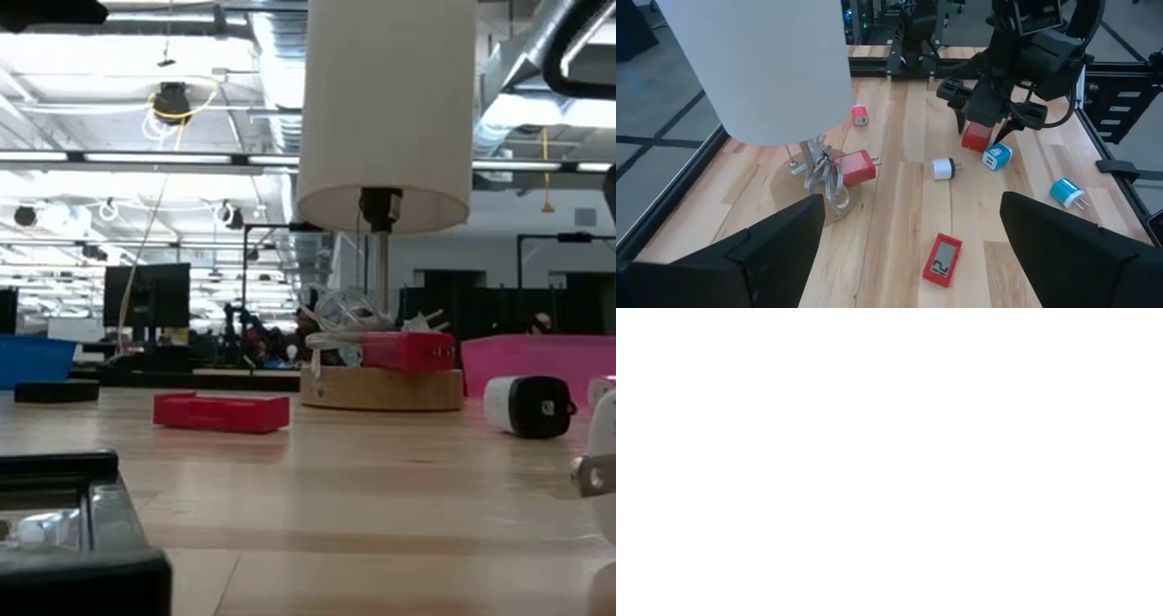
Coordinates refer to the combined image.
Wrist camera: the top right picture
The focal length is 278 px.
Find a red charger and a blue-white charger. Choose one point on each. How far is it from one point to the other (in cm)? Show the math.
Red charger: pixel (975, 135), depth: about 51.5 cm
Blue-white charger: pixel (997, 156), depth: about 47.1 cm
Offset in the image plane: about 4.5 cm
Depth offset = 51.5 - 47.1 = 4.4 cm
Straight-line distance = sqrt(offset in the image plane^2 + depth offset^2) = sqrt(4.5^2 + 4.4^2) = 6.3 cm
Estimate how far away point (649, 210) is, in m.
0.429
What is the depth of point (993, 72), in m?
0.422
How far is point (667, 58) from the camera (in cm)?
289.9
